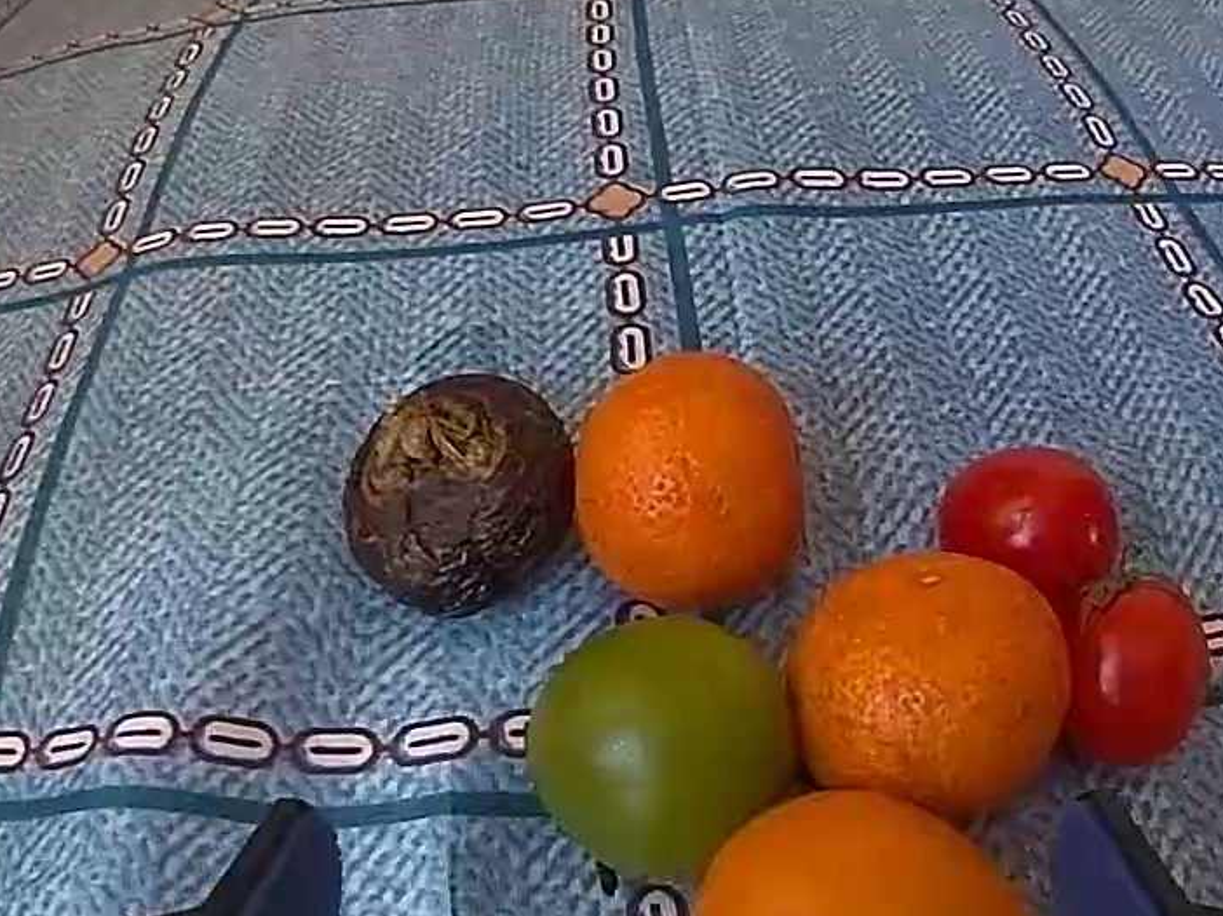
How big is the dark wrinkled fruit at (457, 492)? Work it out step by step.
Real span ~ 3.9 cm
Edges: (457, 375), (457, 615)
Apparent span = 615 - 375 = 240 px
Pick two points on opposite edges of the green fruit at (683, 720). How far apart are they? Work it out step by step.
Real span ~ 3.4 cm
Edges: (561, 829), (762, 651)
Apparent span = sqrt((762 - 561)**2 + (829 - 651)**2) = 268 px
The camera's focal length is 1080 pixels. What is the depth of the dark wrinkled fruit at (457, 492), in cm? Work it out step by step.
Depth = focal length * real span / apparent span = 1080 * 3.9 / 240 = 17.6 cm
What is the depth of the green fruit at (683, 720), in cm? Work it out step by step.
Depth = focal length * real span / apparent span = 1080 * 3.4 / 268 = 13.7 cm
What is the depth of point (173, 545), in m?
0.176
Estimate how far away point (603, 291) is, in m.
0.220
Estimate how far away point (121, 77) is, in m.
0.284
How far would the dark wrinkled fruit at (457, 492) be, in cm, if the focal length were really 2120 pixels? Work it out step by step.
Depth = focal length * real span / apparent span = 2120 * 3.9 / 240 = 34.5 cm
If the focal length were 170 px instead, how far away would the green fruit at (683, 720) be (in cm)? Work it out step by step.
Depth = focal length * real span / apparent span = 170 * 3.4 / 268 = 2.2 cm
